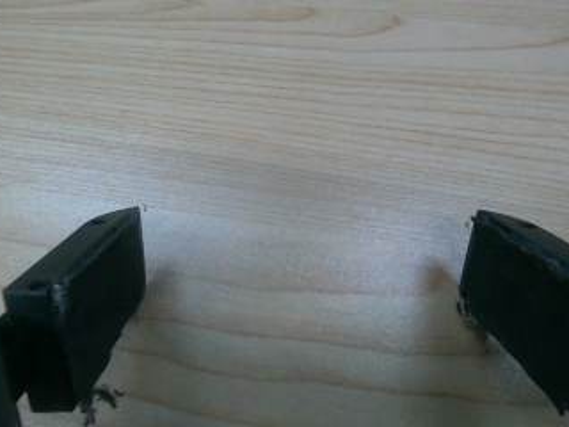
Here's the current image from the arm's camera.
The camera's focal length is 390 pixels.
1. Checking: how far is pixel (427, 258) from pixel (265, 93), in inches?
2.9
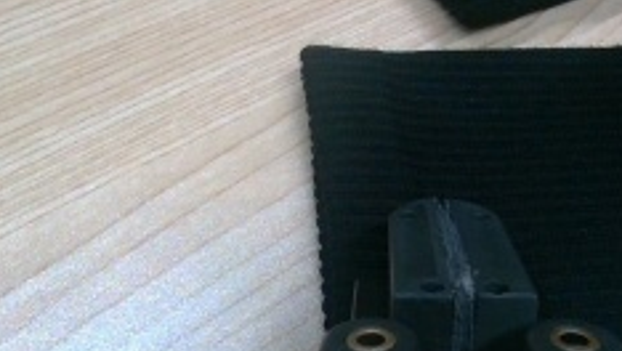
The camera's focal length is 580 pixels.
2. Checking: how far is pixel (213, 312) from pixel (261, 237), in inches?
0.7
